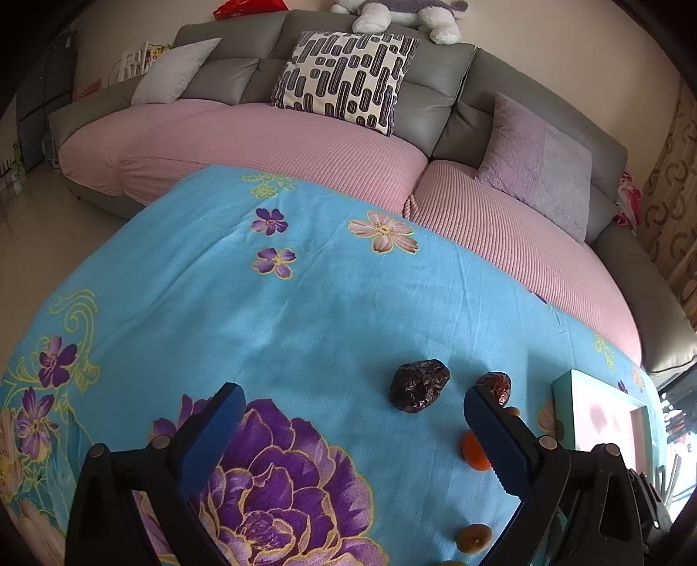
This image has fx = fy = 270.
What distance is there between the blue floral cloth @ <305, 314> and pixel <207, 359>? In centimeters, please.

about 8.6 centimeters

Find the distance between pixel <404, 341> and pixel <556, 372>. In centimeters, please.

about 20.9 centimeters

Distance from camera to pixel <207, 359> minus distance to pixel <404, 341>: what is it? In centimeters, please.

about -5.8 centimeters

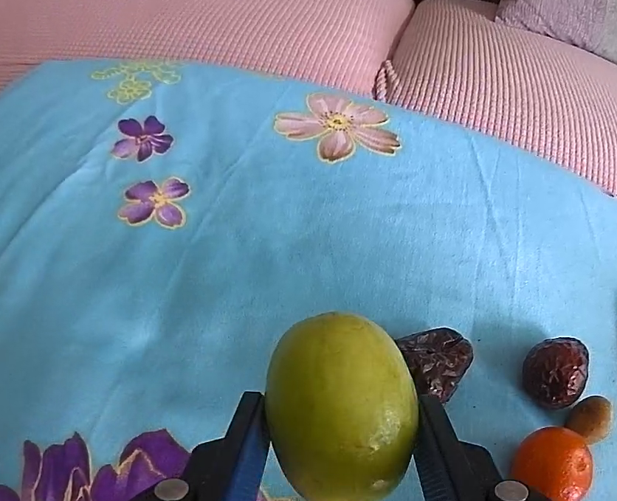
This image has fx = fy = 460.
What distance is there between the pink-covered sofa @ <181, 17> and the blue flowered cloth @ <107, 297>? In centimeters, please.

about 36.9 centimeters

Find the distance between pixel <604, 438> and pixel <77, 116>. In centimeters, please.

about 38.4 centimeters

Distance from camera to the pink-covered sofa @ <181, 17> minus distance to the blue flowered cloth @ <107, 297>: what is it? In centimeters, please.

about 23.9 centimeters

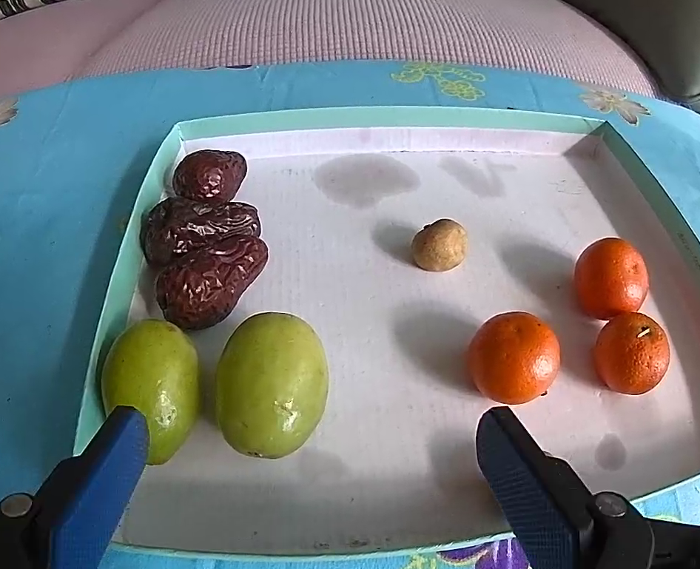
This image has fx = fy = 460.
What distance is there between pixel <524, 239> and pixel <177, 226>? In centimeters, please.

about 17.1 centimeters

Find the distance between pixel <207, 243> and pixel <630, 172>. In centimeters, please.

about 25.6 centimeters

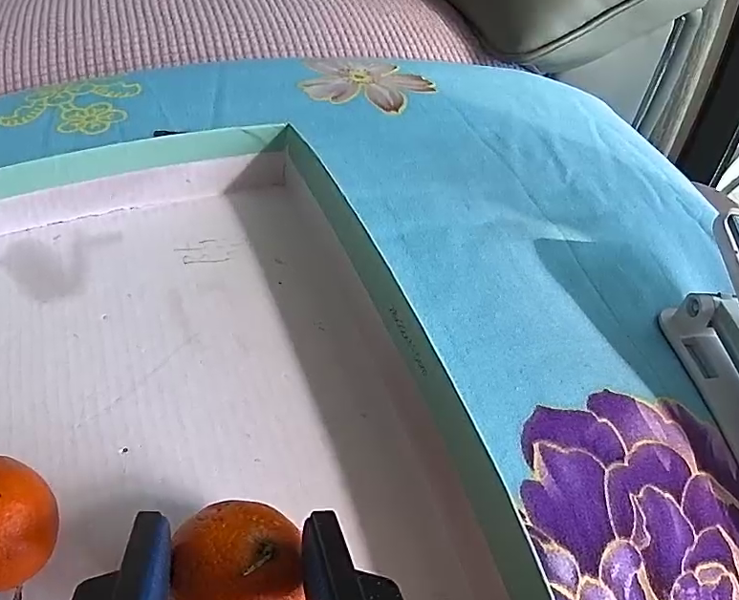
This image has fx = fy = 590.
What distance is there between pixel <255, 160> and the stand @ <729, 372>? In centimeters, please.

about 22.1 centimeters

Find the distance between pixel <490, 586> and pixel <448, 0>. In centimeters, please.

about 50.0 centimeters

